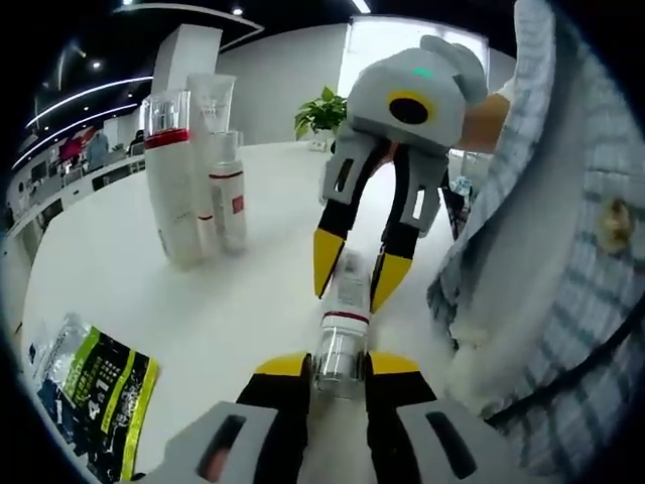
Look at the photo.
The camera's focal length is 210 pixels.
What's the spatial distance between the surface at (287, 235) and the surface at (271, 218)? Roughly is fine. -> 5 centimetres.
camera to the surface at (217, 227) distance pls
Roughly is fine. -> 18 centimetres.
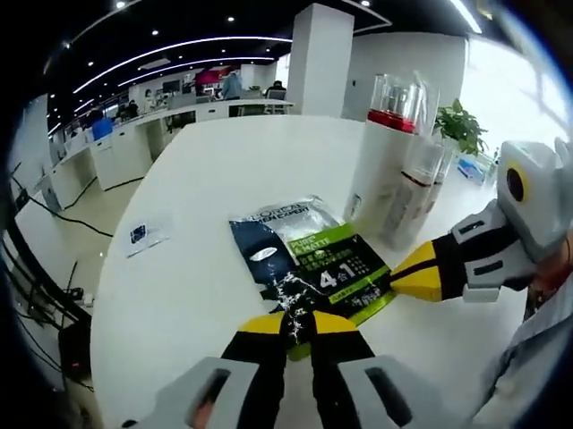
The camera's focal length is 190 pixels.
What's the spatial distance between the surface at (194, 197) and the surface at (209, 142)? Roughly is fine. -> 27 centimetres.
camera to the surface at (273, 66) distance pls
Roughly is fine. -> 366 centimetres.
